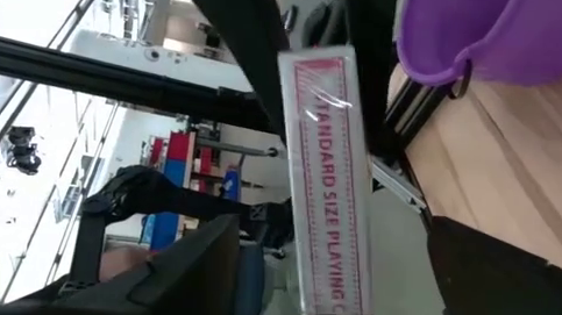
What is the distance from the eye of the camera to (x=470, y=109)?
0.46m

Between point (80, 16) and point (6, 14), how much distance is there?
26.07 inches

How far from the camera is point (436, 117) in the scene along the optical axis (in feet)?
1.72

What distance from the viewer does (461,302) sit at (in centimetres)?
8.5

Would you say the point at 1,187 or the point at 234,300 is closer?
the point at 234,300

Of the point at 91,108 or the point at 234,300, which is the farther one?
the point at 91,108

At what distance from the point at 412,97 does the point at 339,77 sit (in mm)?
512

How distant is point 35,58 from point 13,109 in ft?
9.39

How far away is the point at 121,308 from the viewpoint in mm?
58

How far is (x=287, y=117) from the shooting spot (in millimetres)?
92

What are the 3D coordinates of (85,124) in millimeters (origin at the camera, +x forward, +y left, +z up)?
(4502, 2264, 376)

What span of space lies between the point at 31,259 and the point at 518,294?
15.586ft

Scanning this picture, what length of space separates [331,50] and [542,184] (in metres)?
0.36

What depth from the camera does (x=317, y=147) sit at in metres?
0.09

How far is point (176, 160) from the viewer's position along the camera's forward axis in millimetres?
3626

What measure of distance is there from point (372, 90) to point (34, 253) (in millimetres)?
4730

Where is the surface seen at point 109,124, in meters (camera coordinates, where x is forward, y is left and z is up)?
(4.663, 2.055, 0.390)

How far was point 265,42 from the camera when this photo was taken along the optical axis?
10.2 cm

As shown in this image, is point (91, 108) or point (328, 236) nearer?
point (328, 236)

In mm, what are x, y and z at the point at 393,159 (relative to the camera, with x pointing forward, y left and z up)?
(585, -178, -4)

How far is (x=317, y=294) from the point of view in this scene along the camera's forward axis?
95 mm

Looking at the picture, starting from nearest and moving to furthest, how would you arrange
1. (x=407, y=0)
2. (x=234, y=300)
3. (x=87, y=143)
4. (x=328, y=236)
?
(x=328, y=236) < (x=407, y=0) < (x=234, y=300) < (x=87, y=143)

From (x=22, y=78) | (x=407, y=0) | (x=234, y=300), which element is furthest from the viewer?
(x=234, y=300)
